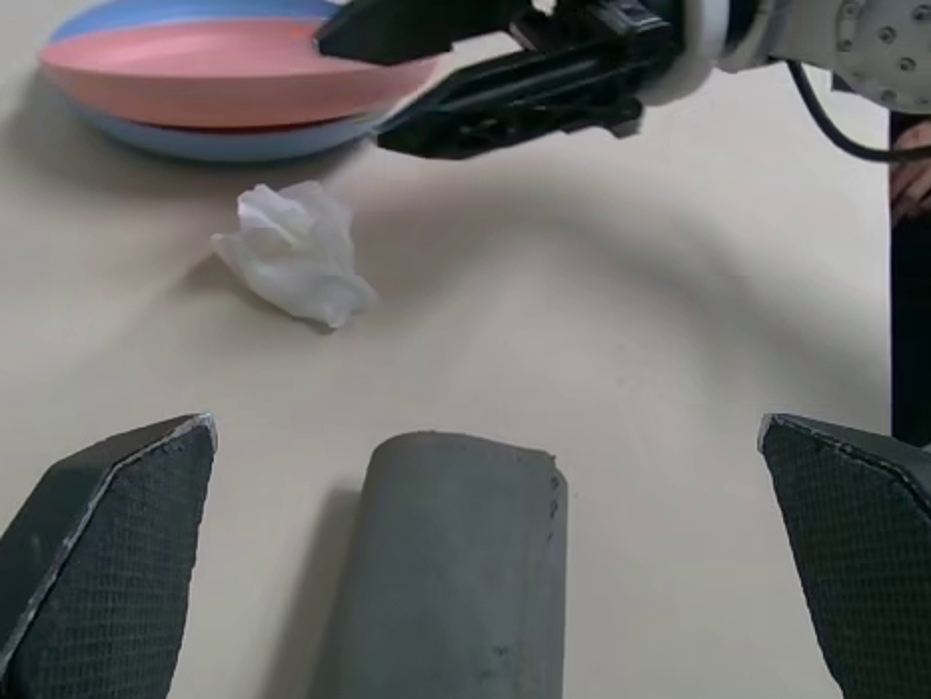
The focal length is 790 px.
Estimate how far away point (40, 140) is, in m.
0.39
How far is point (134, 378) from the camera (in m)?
0.28
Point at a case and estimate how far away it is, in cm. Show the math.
Pixel: (438, 652)
Opposite edges: (324, 639), (564, 649)
Span in pixels = √((564 − 324)² + (649 − 639)²) = 240 px
Physical span ≈ 5.6 cm
Depth = focal length × physical span ÷ span in pixels = 790 × 5.6 ÷ 240 = 18.4 cm
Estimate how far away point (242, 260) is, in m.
0.30
